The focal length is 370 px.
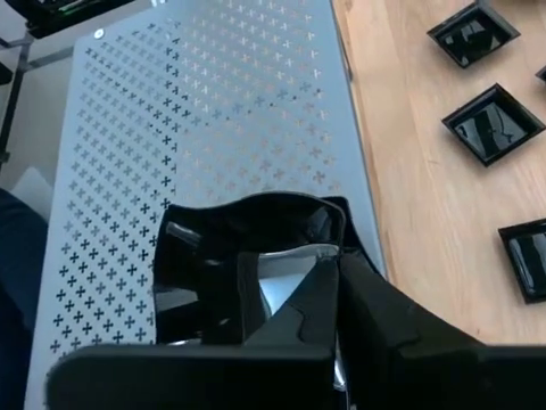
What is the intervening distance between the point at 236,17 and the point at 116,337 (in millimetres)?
238

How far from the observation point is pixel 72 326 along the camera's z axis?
24.3 centimetres

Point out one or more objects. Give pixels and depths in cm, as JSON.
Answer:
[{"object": "black mini plate", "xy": [230, 262], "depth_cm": 15.0}, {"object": "grey perforated panel", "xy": [193, 103], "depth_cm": 27.0}]

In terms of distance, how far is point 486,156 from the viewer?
32.1 centimetres

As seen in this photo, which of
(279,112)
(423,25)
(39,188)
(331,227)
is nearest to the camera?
(331,227)

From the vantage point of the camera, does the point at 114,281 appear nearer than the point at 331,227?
No

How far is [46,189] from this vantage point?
702 mm

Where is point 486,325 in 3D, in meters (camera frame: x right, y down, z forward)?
(0.175, 0.098, 0.287)

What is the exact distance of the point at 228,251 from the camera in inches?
5.95

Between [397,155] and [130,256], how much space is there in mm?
260

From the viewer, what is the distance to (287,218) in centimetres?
14.1

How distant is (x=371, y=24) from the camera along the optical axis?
424 millimetres

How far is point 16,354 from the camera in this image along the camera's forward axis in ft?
1.858

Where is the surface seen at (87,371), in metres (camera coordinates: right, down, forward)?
(-0.018, 0.016, 0.037)

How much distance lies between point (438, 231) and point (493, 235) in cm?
4.5

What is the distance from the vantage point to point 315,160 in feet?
0.717

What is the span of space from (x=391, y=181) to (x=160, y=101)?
22.0 centimetres

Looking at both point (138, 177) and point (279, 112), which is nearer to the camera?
point (279, 112)
